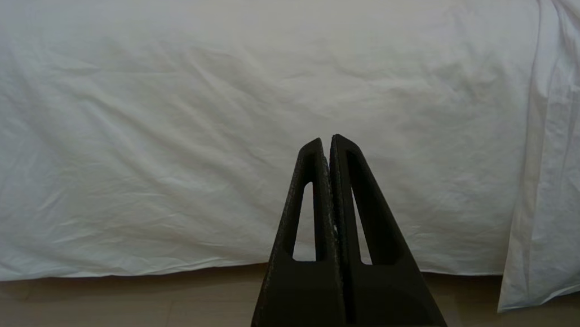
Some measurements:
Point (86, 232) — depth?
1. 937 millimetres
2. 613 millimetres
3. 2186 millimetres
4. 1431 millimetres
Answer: 2
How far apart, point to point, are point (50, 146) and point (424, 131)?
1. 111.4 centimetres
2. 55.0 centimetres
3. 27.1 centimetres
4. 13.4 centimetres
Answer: 2
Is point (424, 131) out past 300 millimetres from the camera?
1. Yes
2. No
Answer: 1
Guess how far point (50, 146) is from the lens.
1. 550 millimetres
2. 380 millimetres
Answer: 1
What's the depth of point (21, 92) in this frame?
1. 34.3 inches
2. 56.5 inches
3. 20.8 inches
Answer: 3
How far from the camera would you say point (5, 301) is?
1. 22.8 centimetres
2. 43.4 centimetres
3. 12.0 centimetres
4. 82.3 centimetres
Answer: 4
